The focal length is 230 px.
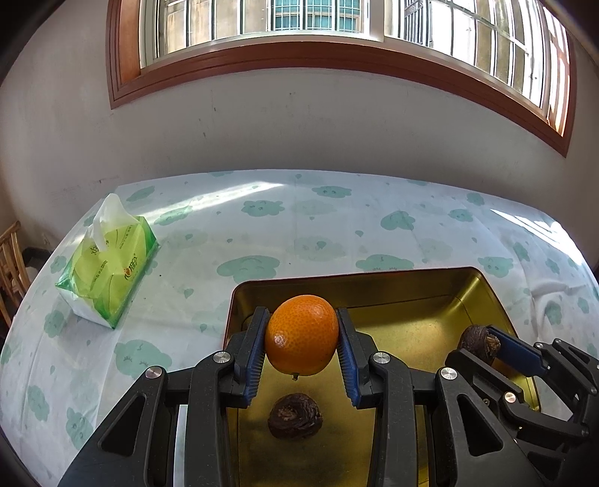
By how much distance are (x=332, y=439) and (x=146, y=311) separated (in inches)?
8.41

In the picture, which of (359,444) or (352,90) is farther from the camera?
(352,90)

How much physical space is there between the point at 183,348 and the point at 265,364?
0.253 feet

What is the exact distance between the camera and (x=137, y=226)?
0.226 metres

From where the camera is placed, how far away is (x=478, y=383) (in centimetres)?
7.6

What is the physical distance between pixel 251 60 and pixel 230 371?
0.563m

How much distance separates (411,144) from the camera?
18.68 inches

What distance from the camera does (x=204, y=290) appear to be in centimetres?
22.5

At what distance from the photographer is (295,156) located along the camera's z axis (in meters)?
0.531

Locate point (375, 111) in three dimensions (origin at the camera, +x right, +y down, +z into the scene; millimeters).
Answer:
(170, -327, 435)

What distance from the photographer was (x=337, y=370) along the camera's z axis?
0.168 m

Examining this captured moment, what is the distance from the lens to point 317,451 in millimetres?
119

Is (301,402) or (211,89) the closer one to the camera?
(301,402)

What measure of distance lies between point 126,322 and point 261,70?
1.756ft

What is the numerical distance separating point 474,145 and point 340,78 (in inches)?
15.31

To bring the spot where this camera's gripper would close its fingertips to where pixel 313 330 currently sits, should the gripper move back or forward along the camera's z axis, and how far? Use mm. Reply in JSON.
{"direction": "back", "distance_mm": 36}

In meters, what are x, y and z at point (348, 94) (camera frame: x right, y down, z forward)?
(0.107, -0.354, 0.418)

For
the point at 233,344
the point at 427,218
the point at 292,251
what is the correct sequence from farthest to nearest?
1. the point at 427,218
2. the point at 292,251
3. the point at 233,344

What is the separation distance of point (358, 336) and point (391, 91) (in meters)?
0.534

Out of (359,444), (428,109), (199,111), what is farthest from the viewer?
(199,111)

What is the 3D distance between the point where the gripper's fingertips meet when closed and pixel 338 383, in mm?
79

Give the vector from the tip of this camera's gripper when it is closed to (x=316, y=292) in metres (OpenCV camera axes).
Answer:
(0.013, -0.003, 0.058)

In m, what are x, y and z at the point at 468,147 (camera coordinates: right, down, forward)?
(0.443, -0.281, 0.444)

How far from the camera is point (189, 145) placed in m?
0.519

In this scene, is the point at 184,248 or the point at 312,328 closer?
the point at 312,328

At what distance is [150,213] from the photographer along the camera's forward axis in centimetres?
33.5

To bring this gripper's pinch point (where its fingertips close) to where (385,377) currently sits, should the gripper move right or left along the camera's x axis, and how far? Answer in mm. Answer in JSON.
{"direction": "right", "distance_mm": 30}
